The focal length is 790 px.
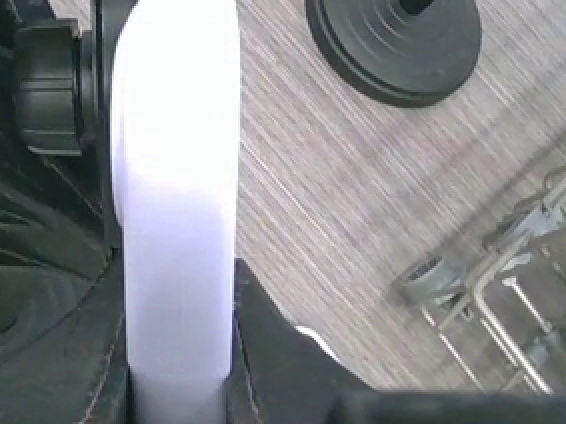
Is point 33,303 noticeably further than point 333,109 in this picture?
No

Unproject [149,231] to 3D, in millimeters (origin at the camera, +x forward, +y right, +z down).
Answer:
(84, -15, 2)

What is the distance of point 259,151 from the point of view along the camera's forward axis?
410mm

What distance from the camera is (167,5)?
84 mm

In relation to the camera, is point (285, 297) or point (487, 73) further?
point (487, 73)

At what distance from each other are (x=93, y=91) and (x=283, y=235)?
0.25 meters

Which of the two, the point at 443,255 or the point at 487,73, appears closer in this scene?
the point at 443,255

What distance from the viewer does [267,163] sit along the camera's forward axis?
410mm

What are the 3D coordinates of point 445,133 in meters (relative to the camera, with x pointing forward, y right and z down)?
(0.464, 0.092, -0.046)

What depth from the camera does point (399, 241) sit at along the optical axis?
0.43m

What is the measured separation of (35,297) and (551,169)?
0.32m

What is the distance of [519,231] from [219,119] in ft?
0.97

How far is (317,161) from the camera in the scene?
0.42 metres

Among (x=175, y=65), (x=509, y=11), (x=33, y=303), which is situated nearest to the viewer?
(x=175, y=65)

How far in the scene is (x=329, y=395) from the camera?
8.2cm

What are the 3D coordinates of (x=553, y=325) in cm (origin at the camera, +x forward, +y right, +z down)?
(40.2, 13.1, 5.5)

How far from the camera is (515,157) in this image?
48.1 cm

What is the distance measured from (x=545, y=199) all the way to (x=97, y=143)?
25.7 cm

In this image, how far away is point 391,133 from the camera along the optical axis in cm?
44.8

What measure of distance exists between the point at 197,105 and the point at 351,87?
0.37 meters

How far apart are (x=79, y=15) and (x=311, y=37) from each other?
0.13m

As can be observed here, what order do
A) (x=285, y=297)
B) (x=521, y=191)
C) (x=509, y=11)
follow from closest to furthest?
(x=285, y=297) → (x=521, y=191) → (x=509, y=11)

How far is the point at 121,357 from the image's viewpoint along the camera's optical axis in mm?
93
